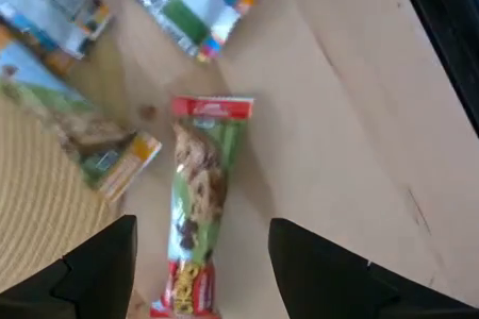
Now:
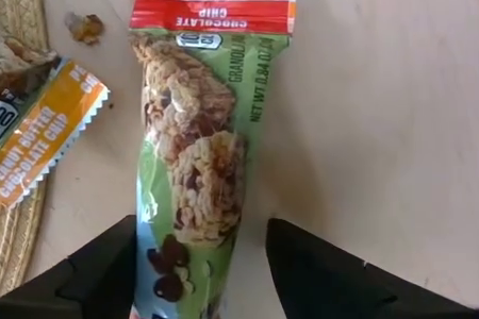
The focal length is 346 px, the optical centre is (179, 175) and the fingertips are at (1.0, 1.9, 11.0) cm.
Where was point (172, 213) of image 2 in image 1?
[189, 206]
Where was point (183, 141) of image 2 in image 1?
[196, 171]
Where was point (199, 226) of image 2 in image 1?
[202, 213]
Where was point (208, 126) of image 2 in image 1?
[208, 164]
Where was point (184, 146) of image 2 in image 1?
[197, 173]
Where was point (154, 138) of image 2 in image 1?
[182, 169]
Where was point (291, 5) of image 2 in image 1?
[250, 104]
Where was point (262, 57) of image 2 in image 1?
[234, 131]
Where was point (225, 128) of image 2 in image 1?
[215, 166]
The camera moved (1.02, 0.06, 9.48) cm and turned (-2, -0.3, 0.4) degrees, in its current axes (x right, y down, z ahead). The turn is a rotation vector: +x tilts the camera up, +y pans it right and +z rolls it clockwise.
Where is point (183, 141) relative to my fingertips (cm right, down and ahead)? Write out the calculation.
Match in image 1: (196, 171)
Lens distortion: small
Without the rotation = (196, 171) rotated by (2, 0.3, -0.4) degrees = (198, 159)
Parallax in y = 159 - 141 = 18 px
Pixels from centre = 159 - 175 = -16 px
Depth = (focal length · move down - pixels from centre · move ahead) / parallax = (346 · 0.06 - (-16) · 9.48) / 18 = (20.76 - (-151.68)) / 18 = 172.44 / 18 = 9.6 cm
Right of the camera = (x - centre x) · depth / focal length = (183 - 179) · 9.6 / 346 = 0.1 cm
Down from the camera = (y - centre y) · depth / focal length = (141 - 175) · 9.6 / 346 = -0.9 cm
Offset = (right, down, depth) - fingertips = (0.1, -0.9, 9.6) - (1.0, 1.9, 11.0) = (-0.9, -2.8, -1.4) cm
Would the fingertips close on that exact spot? no
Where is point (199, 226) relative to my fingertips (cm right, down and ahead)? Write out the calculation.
Match in image 1: (202, 213)
Lens distortion: small
Without the rotation = (202, 213) rotated by (2, 0.3, -0.4) degrees = (204, 201)
Parallax in y = 201 - 226 = -25 px
Pixels from centre = 201 - 175 = 26 px
Depth = (focal length · move down - pixels from centre · move ahead) / parallax = (346 · 0.06 - 26 · 9.48) / (-25) = (20.76 - 246.48) / (-25) = -225.72 / (-25) = 9.0 cm
Right of the camera = (x - centre x) · depth / focal length = (199 - 179) · 9.0 / 346 = 0.5 cm
Down from the camera = (y - centre y) · depth / focal length = (226 - 175) · 9.0 / 346 = 1.3 cm
Offset = (right, down, depth) - fingertips = (0.5, 1.3, 9.0) - (1.0, 1.9, 11.0) = (-0.5, -0.6, -2.0) cm
Would the fingertips close on that exact spot? maybe
